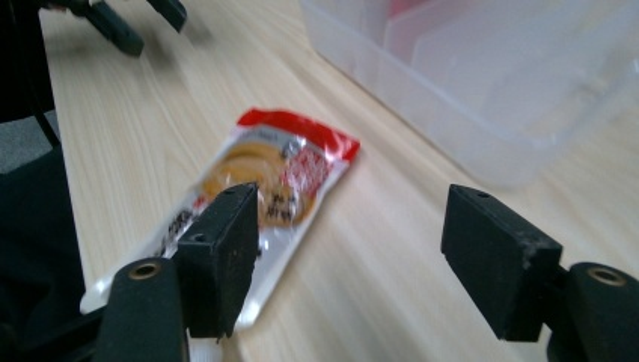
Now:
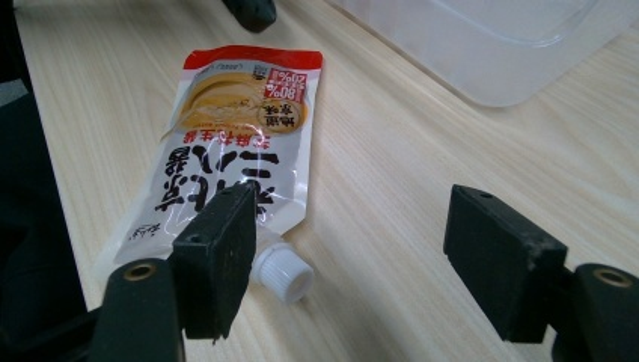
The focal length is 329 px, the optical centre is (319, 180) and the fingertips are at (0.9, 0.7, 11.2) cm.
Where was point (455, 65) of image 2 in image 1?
[461, 147]
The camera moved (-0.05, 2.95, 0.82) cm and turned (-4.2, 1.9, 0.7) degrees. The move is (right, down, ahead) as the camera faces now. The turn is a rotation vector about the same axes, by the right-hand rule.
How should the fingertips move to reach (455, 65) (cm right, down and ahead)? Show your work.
Match in image 1: (461, 147)
Lens distortion: small
With the camera's turn undone = (461, 147) rotated by (4.2, -1.9, -0.7) degrees = (449, 121)
Parallax in y = 121 - 65 = 56 px
Pixels from centre = 121 - 180 = -59 px
Depth = (focal length * move down - pixels from centre * move ahead) / parallax = (329 * 2.95 - (-59) * 0.82) / 56 = (970.55 - (-48.38)) / 56 = 1018.93 / 56 = 18.2 cm
Right of the camera = (x - centre x) * depth / focal length = (455 - 319) * 18.2 / 329 = 7.5 cm
Down from the camera = (y - centre y) * depth / focal length = (65 - 180) * 18.2 / 329 = -6.4 cm
Offset = (right, down, depth) - fingertips = (7.5, -6.4, 18.2) - (0.9, 0.7, 11.2) = (6.6, -7.1, 7.0) cm
If I closed now, would that point be between the fingertips? no
